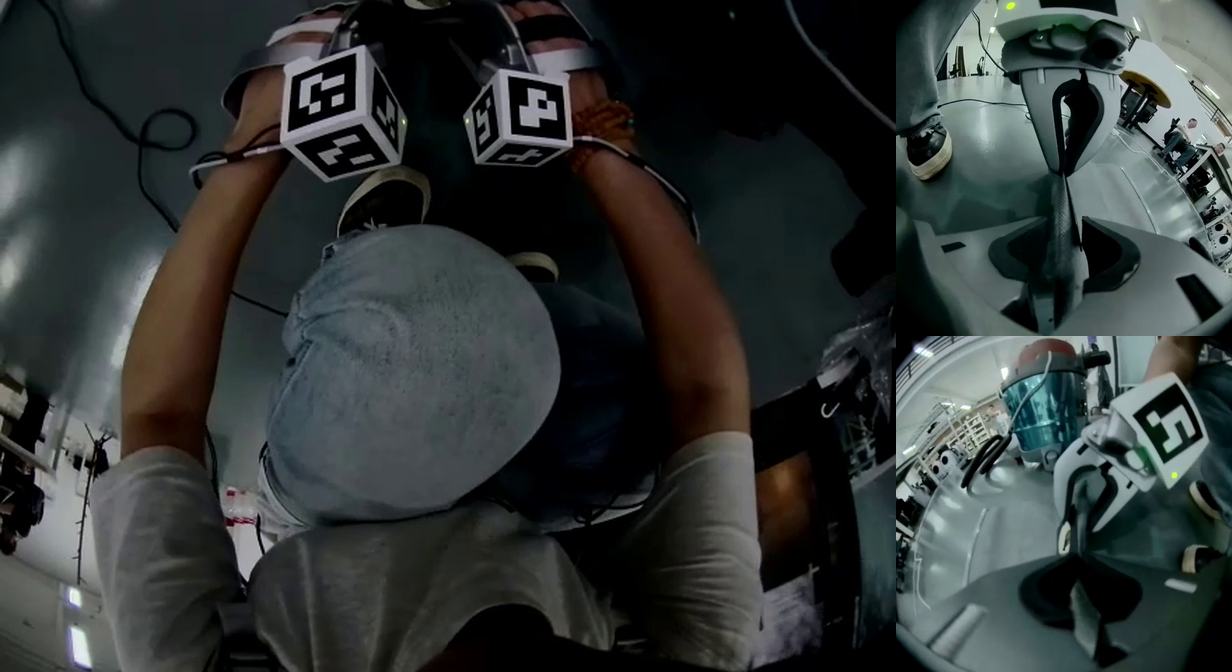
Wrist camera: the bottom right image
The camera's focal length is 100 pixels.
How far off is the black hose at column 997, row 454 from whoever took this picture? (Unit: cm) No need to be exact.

Its depth is about 42 centimetres.

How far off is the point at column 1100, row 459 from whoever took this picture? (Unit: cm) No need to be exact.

Its depth is about 11 centimetres.

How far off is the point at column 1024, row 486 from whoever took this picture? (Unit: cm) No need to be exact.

Its depth is about 35 centimetres.

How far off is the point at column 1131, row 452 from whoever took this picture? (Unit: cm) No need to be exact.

Its depth is about 9 centimetres.

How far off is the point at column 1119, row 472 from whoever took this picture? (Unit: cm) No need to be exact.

Its depth is about 11 centimetres.

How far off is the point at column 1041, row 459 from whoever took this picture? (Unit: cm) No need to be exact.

Its depth is about 32 centimetres.

